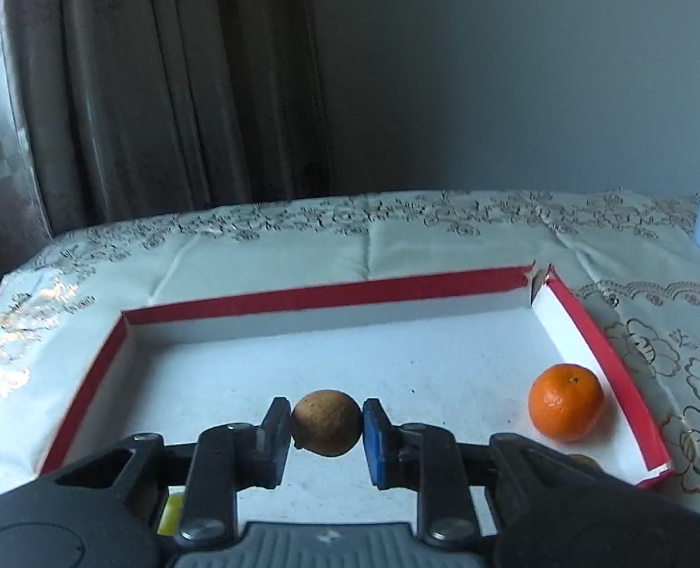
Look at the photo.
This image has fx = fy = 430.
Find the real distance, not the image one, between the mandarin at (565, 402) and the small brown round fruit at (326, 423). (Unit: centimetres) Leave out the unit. 13.6
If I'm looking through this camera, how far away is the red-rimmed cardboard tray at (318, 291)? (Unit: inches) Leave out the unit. 11.7
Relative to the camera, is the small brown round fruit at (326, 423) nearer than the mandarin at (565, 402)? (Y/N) Y
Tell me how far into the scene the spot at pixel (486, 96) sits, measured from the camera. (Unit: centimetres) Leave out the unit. 98.2
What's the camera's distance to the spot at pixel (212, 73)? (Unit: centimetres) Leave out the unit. 78.2
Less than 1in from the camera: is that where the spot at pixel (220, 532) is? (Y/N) N
